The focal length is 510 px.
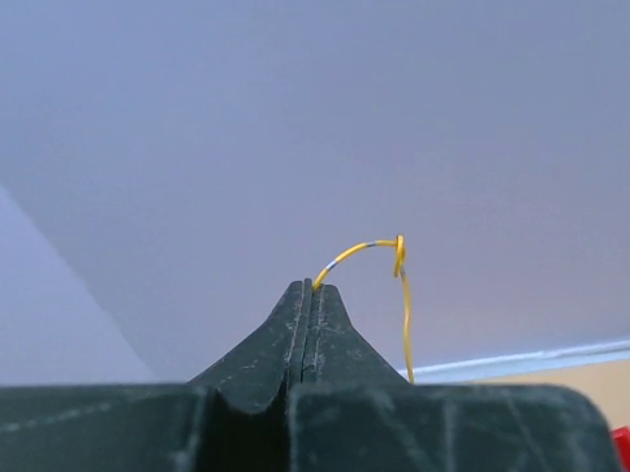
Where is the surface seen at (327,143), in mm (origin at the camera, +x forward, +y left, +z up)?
(574, -14, 104)

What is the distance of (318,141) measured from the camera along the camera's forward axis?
573mm

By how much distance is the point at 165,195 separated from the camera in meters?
0.63

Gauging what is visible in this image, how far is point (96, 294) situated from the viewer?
75.5 centimetres

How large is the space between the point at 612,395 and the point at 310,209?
49.2 cm

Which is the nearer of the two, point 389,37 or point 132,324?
point 389,37

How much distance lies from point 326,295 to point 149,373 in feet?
2.61

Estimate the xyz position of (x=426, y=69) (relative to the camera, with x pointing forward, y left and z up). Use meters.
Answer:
(0.515, -0.114, 0.170)

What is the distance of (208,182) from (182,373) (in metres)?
0.40

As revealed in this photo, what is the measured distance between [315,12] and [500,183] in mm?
289

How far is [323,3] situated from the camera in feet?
1.56

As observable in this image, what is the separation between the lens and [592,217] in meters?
0.61

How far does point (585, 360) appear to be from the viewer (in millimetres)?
742

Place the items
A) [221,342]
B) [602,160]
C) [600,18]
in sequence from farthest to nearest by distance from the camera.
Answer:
1. [221,342]
2. [602,160]
3. [600,18]

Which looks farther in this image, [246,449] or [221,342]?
[221,342]

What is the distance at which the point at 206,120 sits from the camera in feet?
1.84

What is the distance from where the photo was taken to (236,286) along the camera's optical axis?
73.1 centimetres

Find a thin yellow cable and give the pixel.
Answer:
(405, 307)
